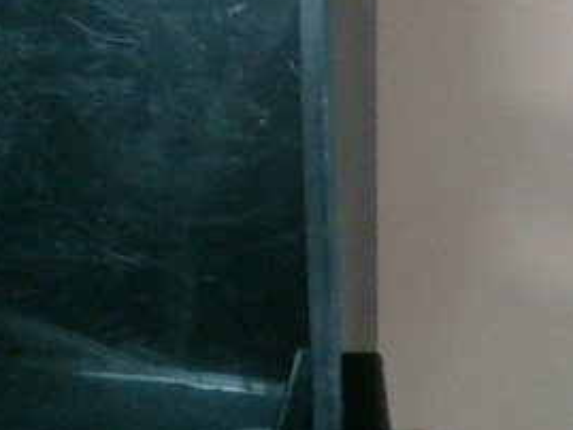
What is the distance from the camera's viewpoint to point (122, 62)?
22.1 cm

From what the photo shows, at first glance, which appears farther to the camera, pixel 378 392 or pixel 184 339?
pixel 184 339

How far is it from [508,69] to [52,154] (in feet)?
0.446

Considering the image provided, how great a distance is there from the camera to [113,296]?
0.241 meters

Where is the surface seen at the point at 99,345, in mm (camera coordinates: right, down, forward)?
(-51, 36, 246)

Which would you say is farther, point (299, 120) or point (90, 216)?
point (90, 216)

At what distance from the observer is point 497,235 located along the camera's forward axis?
0.266 metres

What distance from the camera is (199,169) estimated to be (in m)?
0.225

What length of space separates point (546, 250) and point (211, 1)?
134 millimetres

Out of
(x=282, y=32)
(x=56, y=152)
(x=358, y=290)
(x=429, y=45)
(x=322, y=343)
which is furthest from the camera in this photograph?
(x=429, y=45)

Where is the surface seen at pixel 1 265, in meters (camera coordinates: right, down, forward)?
(-0.078, 0.013, 0.246)

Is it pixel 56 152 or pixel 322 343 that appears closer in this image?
pixel 322 343

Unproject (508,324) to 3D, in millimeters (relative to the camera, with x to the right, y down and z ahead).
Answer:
(74, 36, 274)

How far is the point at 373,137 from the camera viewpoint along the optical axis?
17.9 centimetres

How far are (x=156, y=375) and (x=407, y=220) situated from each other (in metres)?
0.090

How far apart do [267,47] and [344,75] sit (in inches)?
3.34

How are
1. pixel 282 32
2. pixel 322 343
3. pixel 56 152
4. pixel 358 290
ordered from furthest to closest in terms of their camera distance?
pixel 56 152
pixel 282 32
pixel 358 290
pixel 322 343

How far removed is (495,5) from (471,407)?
5.35 inches

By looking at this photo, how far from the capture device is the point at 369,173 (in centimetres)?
17.4

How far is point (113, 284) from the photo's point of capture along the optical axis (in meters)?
0.240

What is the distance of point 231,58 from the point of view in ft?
0.701

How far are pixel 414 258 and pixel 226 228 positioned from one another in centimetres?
7.5

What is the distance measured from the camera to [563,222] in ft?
0.853
